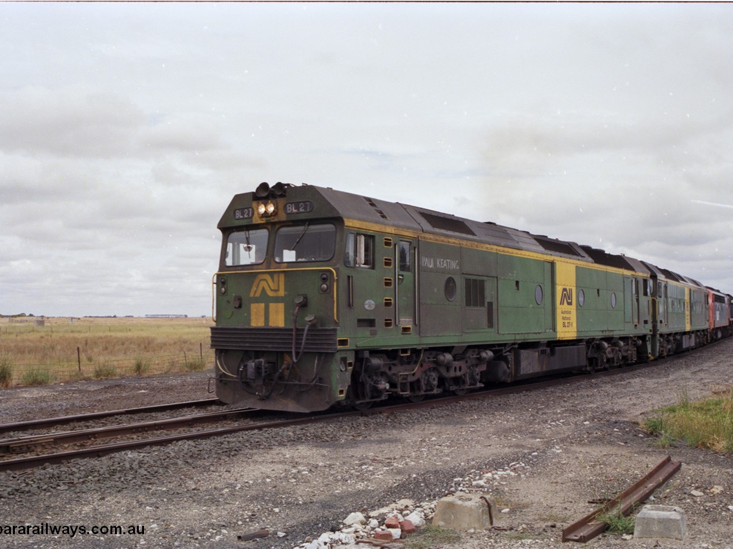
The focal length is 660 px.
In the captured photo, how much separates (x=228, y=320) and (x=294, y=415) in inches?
85.3

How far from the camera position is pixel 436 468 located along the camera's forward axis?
822 cm

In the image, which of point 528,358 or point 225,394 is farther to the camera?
point 528,358

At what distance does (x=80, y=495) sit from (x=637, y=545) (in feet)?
17.8

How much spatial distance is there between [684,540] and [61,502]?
583 centimetres

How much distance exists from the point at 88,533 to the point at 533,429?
7140 millimetres

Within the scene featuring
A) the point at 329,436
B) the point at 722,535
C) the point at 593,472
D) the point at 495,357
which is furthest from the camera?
the point at 495,357

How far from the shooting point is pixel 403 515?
6.42 meters

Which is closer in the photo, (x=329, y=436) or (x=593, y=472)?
(x=593, y=472)

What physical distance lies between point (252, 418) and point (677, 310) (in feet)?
84.5

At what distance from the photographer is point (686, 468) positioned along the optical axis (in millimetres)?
7796

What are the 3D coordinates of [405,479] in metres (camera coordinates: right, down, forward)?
(0.46, 2.39, 7.71)

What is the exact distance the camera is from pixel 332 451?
30.4ft

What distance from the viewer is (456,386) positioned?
48.2 ft

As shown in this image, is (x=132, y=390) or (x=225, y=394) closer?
(x=225, y=394)

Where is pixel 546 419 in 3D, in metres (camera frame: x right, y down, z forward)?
(3.22, 2.59, 11.84)

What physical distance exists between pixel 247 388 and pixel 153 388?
6.75 metres

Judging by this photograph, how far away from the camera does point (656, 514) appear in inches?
214

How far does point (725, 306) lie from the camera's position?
53033 millimetres

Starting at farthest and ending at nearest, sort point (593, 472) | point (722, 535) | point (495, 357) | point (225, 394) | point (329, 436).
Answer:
point (495, 357), point (225, 394), point (329, 436), point (593, 472), point (722, 535)

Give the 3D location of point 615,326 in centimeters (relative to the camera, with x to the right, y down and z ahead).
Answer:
(860, 181, 2278)

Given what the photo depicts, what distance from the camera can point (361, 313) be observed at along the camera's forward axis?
11540 mm

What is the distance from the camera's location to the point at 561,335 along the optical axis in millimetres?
18783
